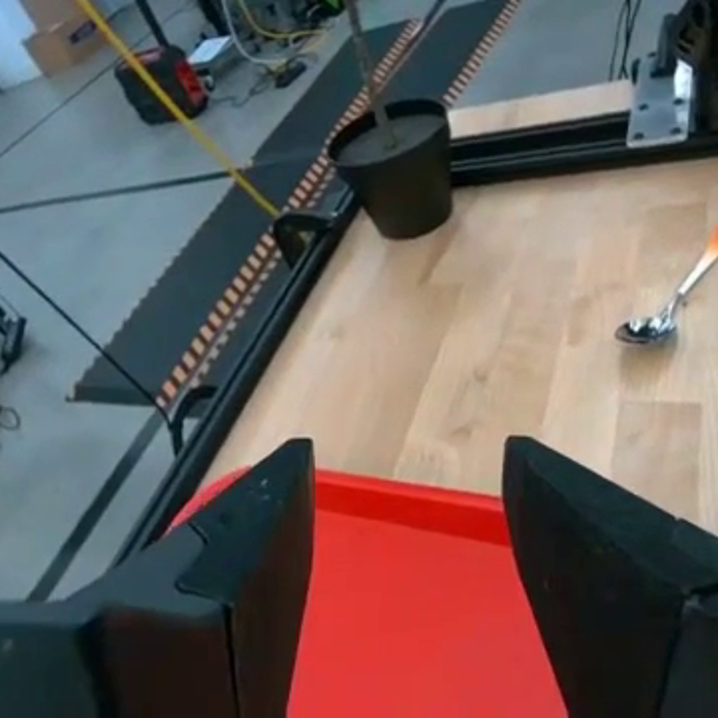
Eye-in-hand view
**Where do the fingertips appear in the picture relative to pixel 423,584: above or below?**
The fingertips appear above pixel 423,584 in the picture.

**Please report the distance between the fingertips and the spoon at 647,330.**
The distance separating the spoon at 647,330 from the fingertips is 385 mm.

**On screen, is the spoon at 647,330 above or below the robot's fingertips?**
The spoon at 647,330 appears above the robot's fingertips in the photo.

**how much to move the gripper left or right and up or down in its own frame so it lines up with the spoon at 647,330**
To line the gripper up with the spoon at 647,330 in its own frame, it should move 191 mm to the right and 72 mm down.

